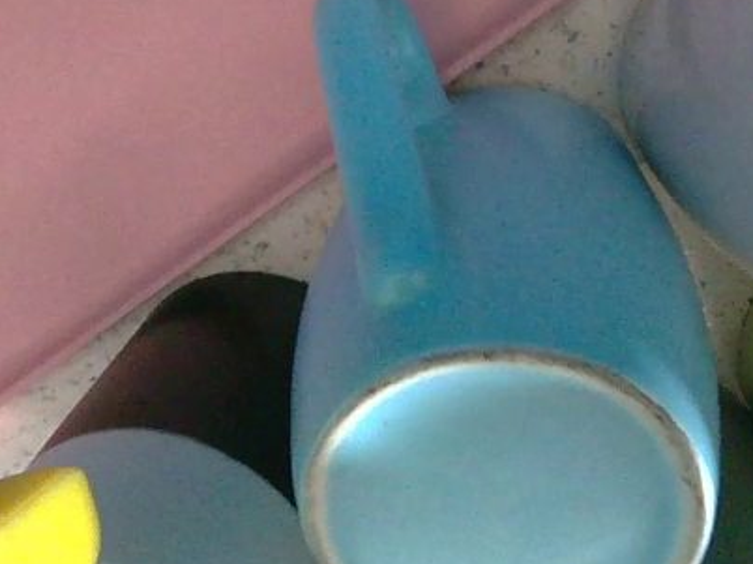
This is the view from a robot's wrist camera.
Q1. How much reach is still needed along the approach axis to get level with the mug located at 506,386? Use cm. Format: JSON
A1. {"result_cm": 0.8}

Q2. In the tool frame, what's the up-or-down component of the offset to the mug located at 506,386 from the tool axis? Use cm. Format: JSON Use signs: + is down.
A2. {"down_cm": -1.3}

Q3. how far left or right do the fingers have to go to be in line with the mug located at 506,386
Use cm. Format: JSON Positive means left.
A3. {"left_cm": -1.0}

